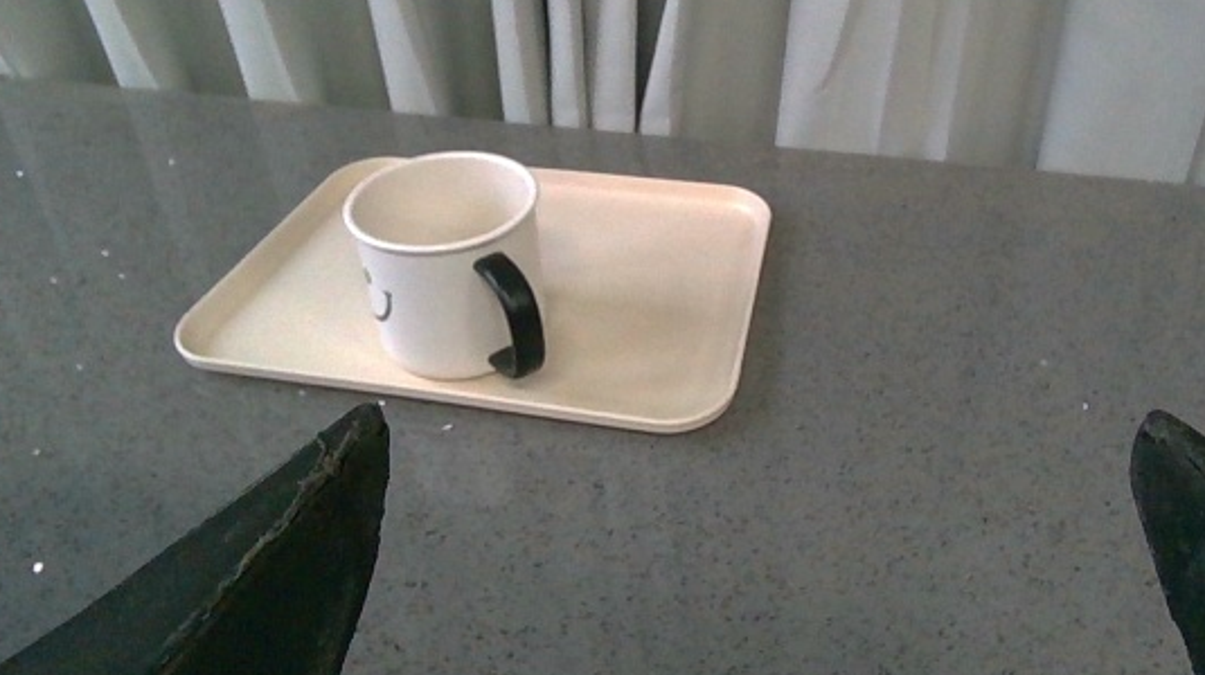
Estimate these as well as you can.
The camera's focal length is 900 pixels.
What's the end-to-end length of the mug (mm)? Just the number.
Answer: 117
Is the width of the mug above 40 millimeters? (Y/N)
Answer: Y.
